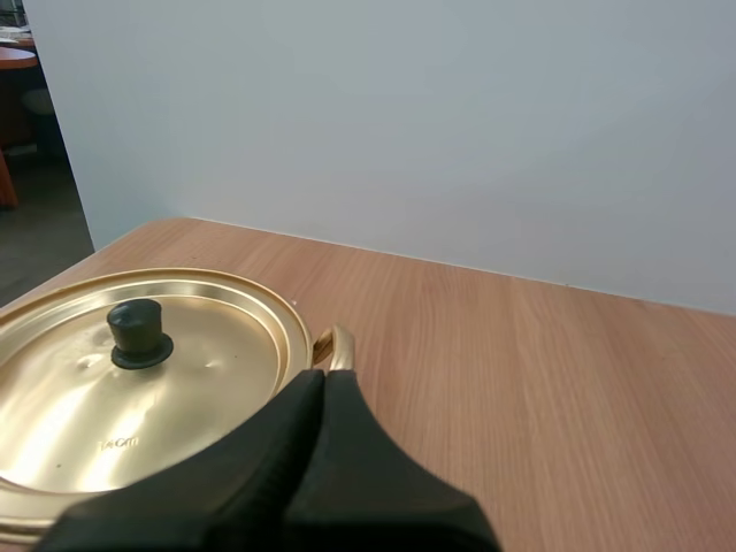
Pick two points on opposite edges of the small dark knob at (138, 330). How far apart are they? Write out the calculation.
Actual span ≈ 3.4 cm
Edges: (134, 299), (144, 367)
Span in the image = √((144 − 134)² + (367 − 299)²) = 69 px
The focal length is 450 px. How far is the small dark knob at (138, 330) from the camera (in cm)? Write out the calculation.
Distance from the camera = focal length × actual span / span in the image = 450 × 3.4 / 69 = 22.2 cm
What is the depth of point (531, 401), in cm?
32.3
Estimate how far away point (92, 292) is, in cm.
24.6
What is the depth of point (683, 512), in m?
0.258
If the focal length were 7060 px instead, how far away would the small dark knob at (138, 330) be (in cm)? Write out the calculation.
Distance from the camera = focal length × actual span / span in the image = 7060 × 3.4 / 69 = 347.9 cm
